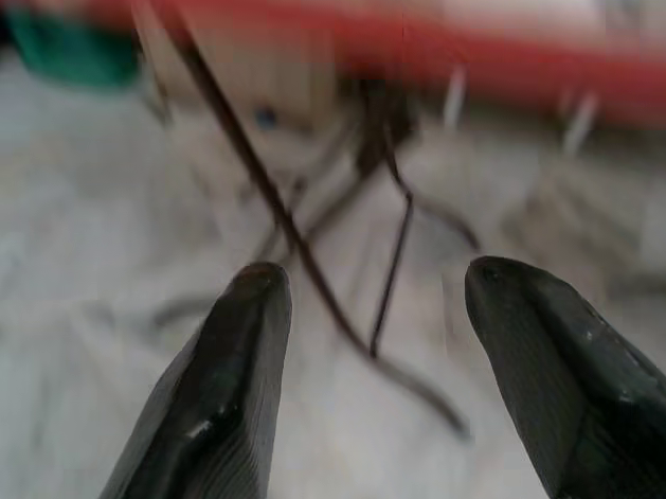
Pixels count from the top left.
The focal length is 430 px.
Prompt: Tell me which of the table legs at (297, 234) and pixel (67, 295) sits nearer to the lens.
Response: That's the table legs at (297, 234).

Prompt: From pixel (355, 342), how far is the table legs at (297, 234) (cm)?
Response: Just about 23.2 cm.

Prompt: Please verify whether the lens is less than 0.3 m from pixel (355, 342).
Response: no

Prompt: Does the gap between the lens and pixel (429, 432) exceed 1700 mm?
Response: no

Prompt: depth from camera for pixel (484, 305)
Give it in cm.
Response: The depth is 9.3 cm.

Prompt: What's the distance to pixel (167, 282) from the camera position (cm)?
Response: About 93.2 cm from the camera.

